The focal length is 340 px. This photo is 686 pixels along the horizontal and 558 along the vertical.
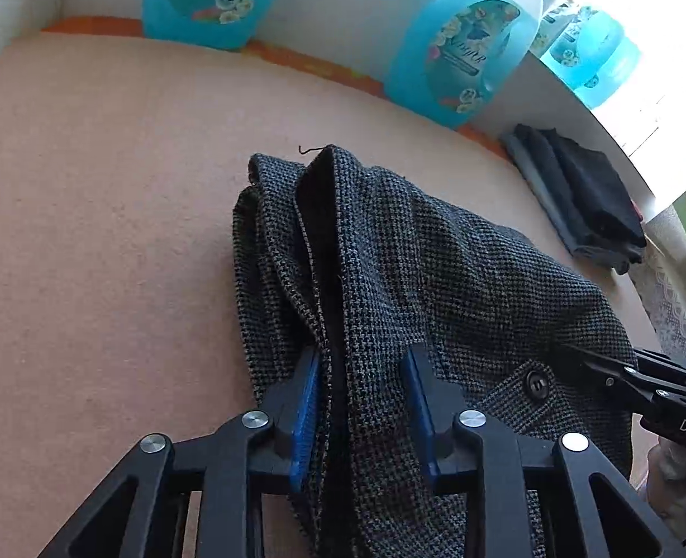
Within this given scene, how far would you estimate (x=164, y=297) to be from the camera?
5.84 inches

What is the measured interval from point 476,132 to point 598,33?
1.394 ft

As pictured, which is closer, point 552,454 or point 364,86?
point 552,454

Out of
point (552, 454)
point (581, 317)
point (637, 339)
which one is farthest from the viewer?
point (637, 339)

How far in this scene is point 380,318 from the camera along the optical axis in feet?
0.392

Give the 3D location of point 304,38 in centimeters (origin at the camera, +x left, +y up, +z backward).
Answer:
(5.7, 32.1, -37.9)

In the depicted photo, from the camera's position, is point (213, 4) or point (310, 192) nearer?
point (310, 192)

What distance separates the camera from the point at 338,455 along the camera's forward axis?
102mm

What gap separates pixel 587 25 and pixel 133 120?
2.758 feet

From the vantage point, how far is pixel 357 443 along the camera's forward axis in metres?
0.101

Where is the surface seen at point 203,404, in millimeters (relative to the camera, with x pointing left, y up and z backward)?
(60, -53, -131)

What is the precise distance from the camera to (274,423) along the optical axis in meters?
0.081

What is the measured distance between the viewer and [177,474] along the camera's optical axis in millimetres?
65

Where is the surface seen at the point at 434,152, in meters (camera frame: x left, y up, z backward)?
(-0.108, 0.150, -0.378)

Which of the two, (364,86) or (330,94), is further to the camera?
(364,86)

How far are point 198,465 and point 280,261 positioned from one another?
0.075 meters

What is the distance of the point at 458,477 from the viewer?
0.066m

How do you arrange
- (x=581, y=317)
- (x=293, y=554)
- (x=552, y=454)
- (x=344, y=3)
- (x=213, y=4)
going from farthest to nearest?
(x=344, y=3) > (x=213, y=4) > (x=581, y=317) > (x=293, y=554) > (x=552, y=454)

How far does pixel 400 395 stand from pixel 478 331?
66 millimetres

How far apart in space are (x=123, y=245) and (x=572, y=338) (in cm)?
25.4

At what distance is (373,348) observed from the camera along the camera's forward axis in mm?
113

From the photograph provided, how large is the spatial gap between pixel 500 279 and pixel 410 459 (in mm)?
103

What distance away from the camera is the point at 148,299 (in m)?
0.144
